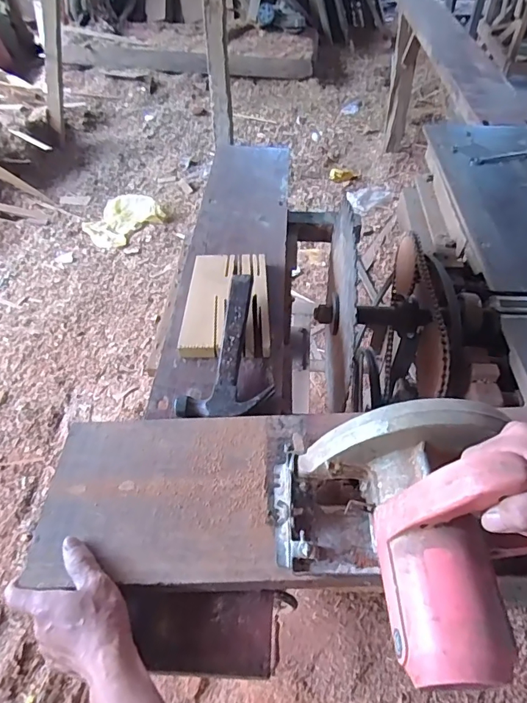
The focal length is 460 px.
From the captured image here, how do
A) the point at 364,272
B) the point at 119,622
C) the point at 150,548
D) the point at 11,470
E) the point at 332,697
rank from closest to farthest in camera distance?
the point at 119,622 < the point at 150,548 < the point at 332,697 < the point at 11,470 < the point at 364,272

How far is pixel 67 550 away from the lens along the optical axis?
0.462 m

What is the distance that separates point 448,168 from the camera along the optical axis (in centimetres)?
110.7

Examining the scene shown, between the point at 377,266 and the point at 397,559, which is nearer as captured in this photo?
the point at 397,559

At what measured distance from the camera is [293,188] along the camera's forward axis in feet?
8.408

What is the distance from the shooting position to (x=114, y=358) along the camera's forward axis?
5.615 ft

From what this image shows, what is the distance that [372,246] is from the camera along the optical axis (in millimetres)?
2203

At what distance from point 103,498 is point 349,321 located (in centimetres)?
40.7

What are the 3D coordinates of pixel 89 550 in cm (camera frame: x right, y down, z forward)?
(-17.9, 20.5, 46.9)

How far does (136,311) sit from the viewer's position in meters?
1.892

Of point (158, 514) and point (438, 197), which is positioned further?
point (438, 197)

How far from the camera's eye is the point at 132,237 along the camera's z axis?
223.3 cm

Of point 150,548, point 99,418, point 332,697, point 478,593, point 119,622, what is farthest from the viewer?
point 99,418

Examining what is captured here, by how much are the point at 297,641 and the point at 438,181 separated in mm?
1176

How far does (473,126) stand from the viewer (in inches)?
49.04

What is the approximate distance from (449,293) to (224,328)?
0.429 m

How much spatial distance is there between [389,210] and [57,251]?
169.5 centimetres

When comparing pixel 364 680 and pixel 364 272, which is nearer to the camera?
pixel 364 680

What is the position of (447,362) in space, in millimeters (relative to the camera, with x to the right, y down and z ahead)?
(286, 17, 707)

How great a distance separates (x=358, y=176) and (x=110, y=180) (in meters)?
1.435

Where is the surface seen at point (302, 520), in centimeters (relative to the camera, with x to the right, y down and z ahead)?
(4.0, 17.5, 47.0)

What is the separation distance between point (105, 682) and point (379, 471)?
0.288m

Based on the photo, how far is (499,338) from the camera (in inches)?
30.19
